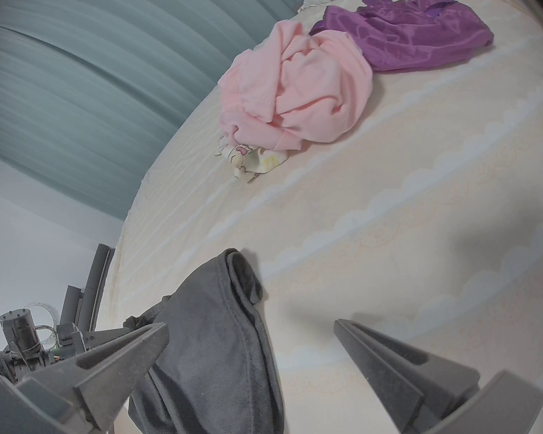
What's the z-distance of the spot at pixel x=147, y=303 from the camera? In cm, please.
About 28.9 centimetres
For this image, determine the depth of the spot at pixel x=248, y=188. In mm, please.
About 229 millimetres
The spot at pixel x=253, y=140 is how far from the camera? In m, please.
About 0.191 metres
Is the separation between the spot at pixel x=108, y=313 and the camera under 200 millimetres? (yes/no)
No
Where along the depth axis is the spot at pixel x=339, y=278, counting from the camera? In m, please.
About 0.118 metres
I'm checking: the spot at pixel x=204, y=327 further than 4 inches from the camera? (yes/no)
Yes
